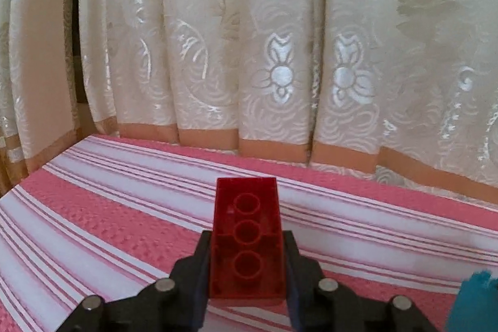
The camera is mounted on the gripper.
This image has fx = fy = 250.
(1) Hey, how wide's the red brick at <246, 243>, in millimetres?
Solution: 32 millimetres
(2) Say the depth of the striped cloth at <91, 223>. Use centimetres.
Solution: 21.5 centimetres
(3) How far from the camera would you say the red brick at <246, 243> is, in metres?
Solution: 0.104 metres
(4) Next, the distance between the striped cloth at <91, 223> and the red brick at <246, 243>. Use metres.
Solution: 0.194 metres
